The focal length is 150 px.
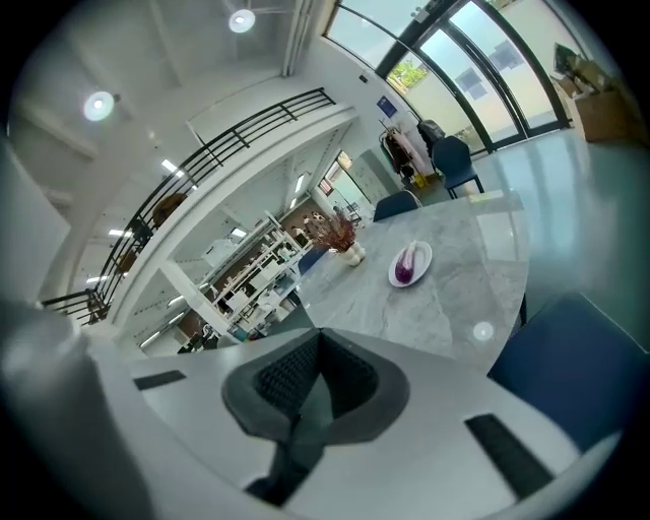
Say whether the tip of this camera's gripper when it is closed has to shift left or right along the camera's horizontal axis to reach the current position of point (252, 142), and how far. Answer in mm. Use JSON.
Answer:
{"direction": "left", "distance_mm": 1503}

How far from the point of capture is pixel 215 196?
7.992 ft

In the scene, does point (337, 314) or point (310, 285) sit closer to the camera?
point (337, 314)

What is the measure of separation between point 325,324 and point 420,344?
31.0 cm

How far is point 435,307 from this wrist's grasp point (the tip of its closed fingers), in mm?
271

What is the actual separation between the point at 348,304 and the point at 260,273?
279.7cm

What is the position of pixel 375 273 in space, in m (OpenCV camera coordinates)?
(0.172, 0.057, 0.510)

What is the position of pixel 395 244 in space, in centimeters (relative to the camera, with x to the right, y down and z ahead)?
(27.3, -5.0, 56.1)

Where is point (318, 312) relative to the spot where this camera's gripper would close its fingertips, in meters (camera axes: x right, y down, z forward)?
(-0.019, 0.161, 0.467)

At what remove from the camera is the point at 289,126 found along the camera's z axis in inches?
106.17

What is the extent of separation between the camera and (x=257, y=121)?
8.461 feet

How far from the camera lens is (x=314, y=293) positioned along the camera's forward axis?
75.5 centimetres

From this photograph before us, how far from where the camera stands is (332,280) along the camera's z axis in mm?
723

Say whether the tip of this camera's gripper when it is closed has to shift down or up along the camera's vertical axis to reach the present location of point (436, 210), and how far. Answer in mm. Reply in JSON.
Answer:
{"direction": "up", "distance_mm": 236}

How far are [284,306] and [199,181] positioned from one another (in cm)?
320.7

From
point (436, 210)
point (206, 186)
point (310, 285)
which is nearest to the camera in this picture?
point (436, 210)

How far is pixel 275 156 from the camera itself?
8.828 ft

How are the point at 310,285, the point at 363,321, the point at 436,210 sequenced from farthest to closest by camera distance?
the point at 310,285
the point at 436,210
the point at 363,321

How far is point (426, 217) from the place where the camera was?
0.537 metres

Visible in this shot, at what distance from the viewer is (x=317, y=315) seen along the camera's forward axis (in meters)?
0.561

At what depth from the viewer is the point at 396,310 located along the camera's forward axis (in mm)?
324

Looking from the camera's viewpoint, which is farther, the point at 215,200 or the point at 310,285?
the point at 215,200

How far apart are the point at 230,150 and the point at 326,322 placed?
3.710 m

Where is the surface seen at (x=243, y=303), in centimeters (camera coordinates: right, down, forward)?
(-165.1, 93.1, 281.9)

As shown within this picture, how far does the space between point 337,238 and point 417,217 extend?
1.179 ft

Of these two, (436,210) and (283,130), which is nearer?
(436,210)

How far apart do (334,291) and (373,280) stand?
0.188 meters
